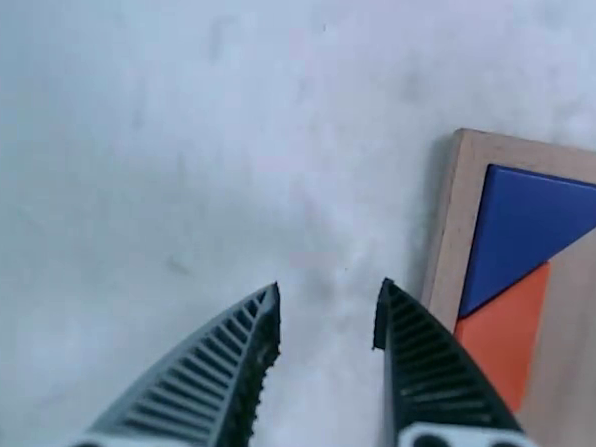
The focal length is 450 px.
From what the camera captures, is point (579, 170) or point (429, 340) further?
point (579, 170)

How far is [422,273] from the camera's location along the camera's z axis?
5.72 inches

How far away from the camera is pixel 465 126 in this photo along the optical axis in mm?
141

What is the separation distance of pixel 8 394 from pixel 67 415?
20 mm

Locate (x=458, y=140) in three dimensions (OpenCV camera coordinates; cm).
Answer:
(4.9, -2.5, 13.7)

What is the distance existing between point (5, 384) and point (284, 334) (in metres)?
0.091

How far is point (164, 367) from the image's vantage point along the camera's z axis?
9.5 cm

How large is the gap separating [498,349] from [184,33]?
0.444 ft

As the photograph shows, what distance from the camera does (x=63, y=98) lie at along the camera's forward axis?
13.9cm

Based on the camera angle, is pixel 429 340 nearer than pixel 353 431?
Yes

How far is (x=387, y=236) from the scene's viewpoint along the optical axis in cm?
14.4

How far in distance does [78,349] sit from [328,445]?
3.41 inches

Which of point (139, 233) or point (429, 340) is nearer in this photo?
point (429, 340)

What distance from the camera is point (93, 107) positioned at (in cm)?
14.0

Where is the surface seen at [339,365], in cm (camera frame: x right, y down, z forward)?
(1.4, 4.6, 14.7)

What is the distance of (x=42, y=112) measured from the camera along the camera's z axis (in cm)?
14.0

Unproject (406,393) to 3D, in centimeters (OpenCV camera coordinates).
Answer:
(2.1, 3.3, 8.7)

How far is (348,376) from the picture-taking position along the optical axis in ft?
0.483

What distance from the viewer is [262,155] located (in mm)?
141

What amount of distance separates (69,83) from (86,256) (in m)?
0.053

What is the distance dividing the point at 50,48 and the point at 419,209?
124mm
